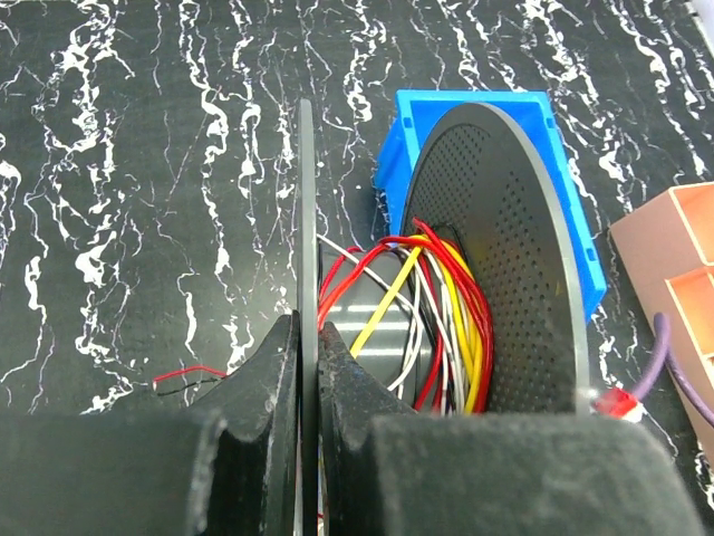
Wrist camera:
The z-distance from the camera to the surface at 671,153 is 647 millimetres.
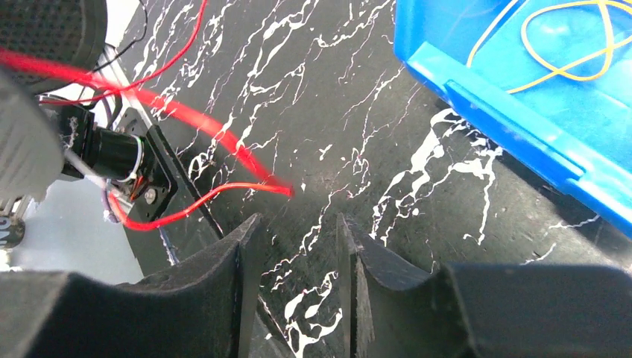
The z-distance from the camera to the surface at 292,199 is 280 millimetres.
